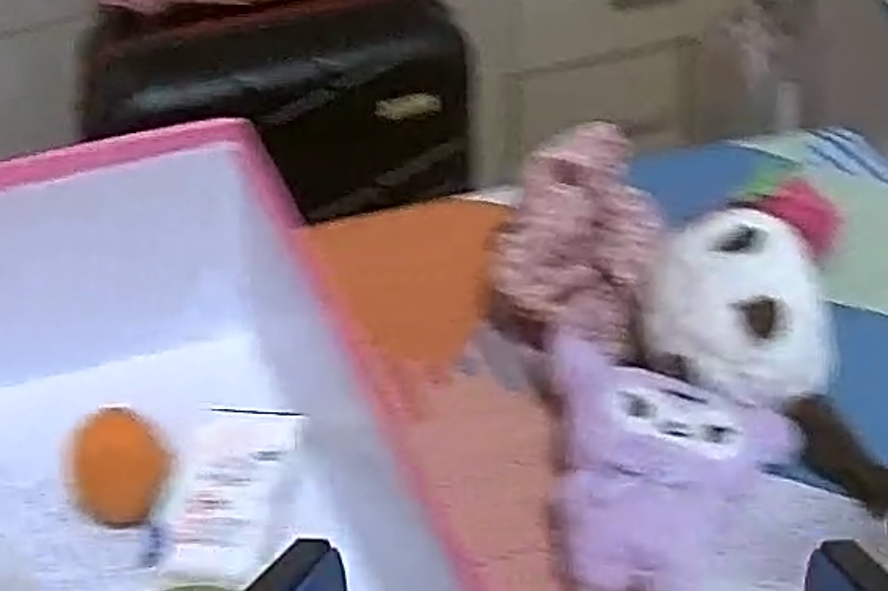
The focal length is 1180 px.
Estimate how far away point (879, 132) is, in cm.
132.9
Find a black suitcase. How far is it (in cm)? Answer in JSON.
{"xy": [283, 93], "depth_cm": 97.8}
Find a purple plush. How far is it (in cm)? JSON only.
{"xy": [656, 458], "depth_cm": 42.2}
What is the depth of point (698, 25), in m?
1.471
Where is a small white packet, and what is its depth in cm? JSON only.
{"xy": [236, 483], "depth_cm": 40.8}
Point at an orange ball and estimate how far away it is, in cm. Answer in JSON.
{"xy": [113, 463], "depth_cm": 40.1}
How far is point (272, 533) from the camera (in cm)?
39.9
